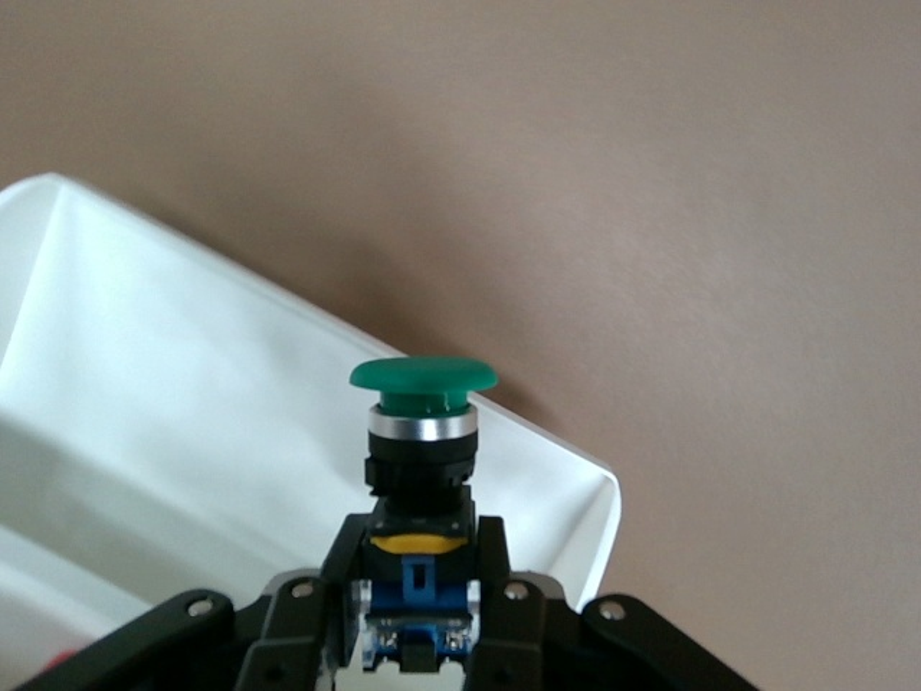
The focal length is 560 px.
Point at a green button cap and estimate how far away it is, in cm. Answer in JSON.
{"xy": [420, 387], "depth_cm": 13.4}
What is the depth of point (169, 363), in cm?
23.4
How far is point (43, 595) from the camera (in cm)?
20.2
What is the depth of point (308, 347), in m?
0.231
